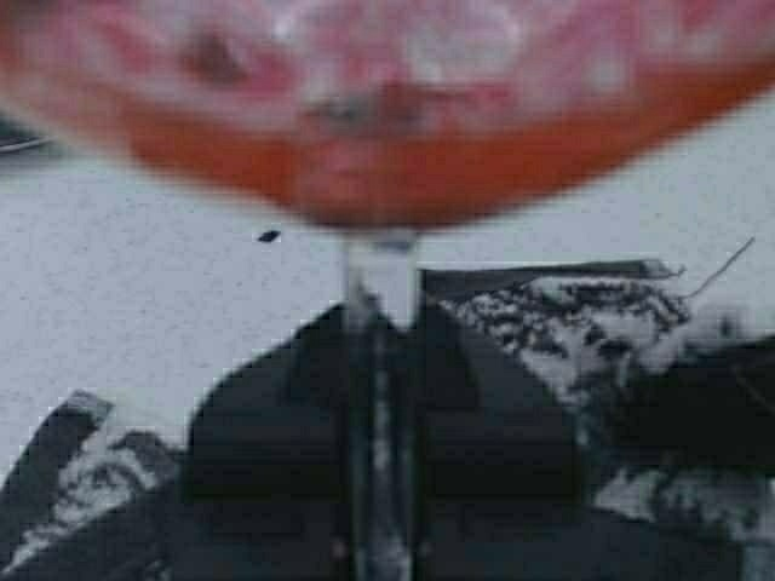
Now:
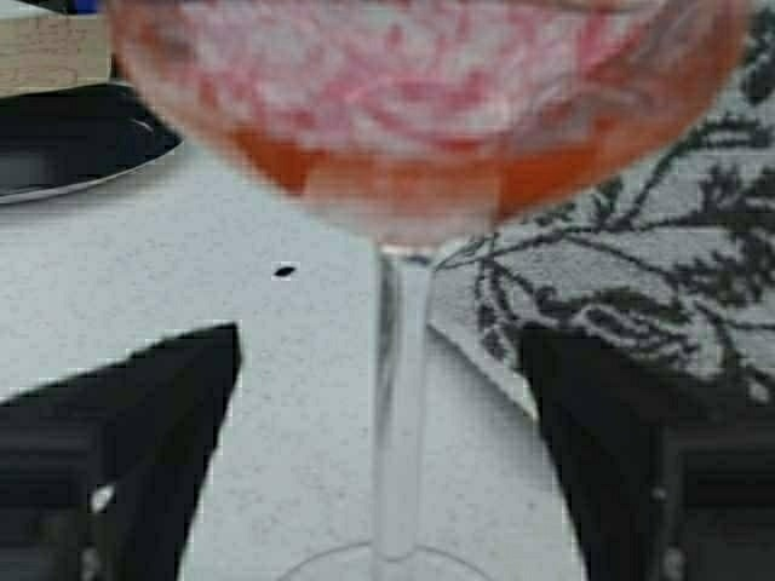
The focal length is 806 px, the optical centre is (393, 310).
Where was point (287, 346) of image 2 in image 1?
[272, 323]
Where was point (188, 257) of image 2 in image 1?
[167, 219]
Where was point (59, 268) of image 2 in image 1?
[33, 232]
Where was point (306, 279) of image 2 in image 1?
[290, 244]
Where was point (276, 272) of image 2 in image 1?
[258, 238]
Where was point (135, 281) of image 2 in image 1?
[112, 248]
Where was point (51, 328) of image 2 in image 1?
[27, 304]
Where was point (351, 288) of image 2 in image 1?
[337, 255]
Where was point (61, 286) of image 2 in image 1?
[35, 254]
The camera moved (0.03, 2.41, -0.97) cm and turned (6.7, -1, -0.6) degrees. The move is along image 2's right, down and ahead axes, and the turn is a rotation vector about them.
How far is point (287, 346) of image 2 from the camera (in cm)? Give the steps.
Match in image 1: (272, 323)
Lens distortion: small
Corrected for the turn = (272, 323) rotated by (-6.7, 1, 0.6) degrees = (285, 417)
Parallax in y = 417 − 346 = 71 px
Pixels from centre = 417 − 310 = 107 px
Depth = (focal length × move down − pixels from centre × move ahead) / parallax = (806 × 2.41 − 107 × (-0.97)) / 71 = (1942.46 − (-103.79)) / 71 = 2046.25 / 71 = 28.8 cm
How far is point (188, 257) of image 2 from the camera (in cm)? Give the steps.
Match in image 1: (167, 219)
Lens distortion: small
Corrected for the turn = (167, 219) rotated by (-6.7, 1, 0.6) degrees = (184, 312)
Parallax in y = 312 − 257 = 55 px
Pixels from centre = 312 − 310 = 2 px
Depth = (focal length × move down − pixels from centre × move ahead) / parallax = (806 × 2.41 − 2 × (-0.97)) / 55 = (1942.46 − (-1.94)) / 55 = 1944.4 / 55 = 35.4 cm
